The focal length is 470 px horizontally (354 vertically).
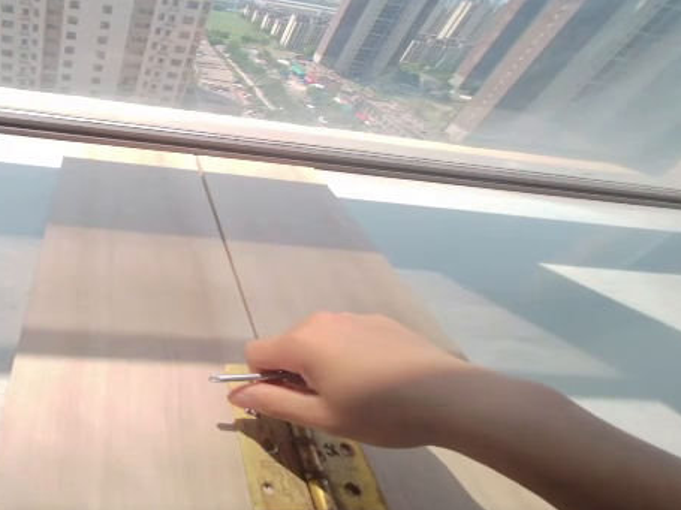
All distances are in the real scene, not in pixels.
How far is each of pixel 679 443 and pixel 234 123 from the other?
2.075 feet

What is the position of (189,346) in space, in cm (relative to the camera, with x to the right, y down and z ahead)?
(-10.2, 8.7, 32.8)

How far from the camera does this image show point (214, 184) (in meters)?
0.524

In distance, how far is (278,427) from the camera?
12.10 inches

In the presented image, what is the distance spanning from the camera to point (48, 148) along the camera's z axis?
47.5 cm

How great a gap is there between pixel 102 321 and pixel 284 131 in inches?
22.76

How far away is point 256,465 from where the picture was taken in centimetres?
28.5

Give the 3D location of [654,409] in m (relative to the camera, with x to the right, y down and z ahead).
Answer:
(0.223, 0.153, 0.519)

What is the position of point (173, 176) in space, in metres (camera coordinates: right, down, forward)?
(-0.183, -0.117, 0.510)

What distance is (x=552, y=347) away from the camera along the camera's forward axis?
54.0cm

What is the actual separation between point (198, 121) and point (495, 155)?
0.539 metres

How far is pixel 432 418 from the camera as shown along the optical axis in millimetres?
249

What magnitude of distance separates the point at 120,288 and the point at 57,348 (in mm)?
81

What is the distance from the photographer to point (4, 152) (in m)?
0.435

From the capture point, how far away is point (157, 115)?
64.5 centimetres

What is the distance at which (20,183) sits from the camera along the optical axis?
1.319 feet
